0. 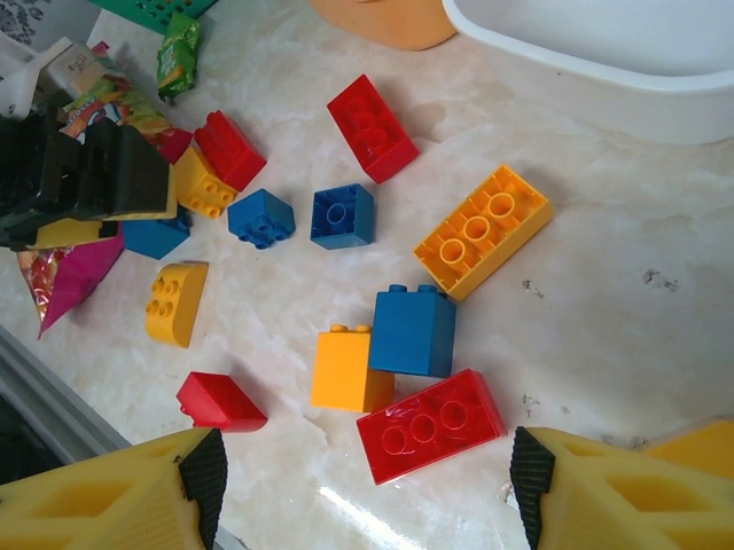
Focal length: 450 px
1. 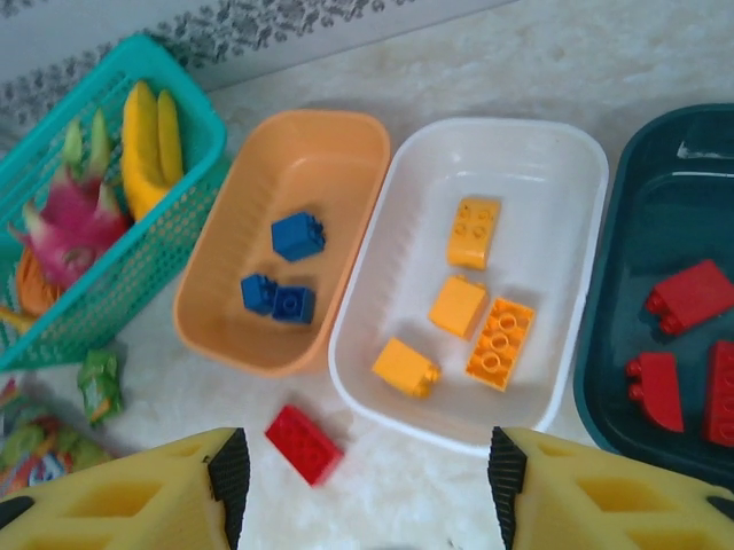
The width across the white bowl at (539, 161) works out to 16.3 cm.
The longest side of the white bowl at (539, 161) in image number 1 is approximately 24.7 cm.
